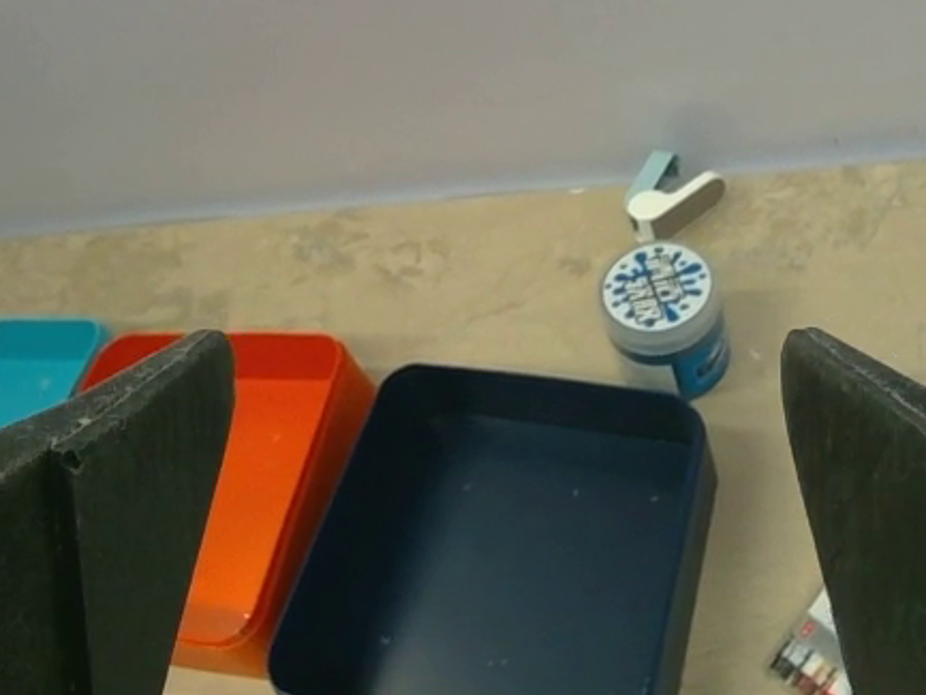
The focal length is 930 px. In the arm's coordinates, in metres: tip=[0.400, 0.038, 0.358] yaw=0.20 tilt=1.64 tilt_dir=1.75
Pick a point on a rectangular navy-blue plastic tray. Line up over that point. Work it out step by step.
Rectangular navy-blue plastic tray: pixel (488, 612)
Where the gripper would land: below the image
Offset right in the image ≈ -0.118 m
Offset up in the image ≈ 0.099 m
Image right, in the arm's axes = (cos(yaw), sin(yaw)) = (cos(0.20), sin(0.20)) = (0.980, 0.199)
Image up, in the arm's axes = (-sin(yaw), cos(yaw)) = (-0.199, 0.980)
Move = offset right × image right + offset up × image up = -0.118 × (0.980, 0.199) + 0.099 × (-0.199, 0.980) = (-0.135, 0.074) m
New position = tip + move = (0.400, 0.038) + (-0.135, 0.074) = (0.265, 0.112) m
Distance to move = √((-0.135)² + 0.074²) = 0.154 m
Lined up before the move (within 0.02 m)? 0.154 ≥ 0.02, so no
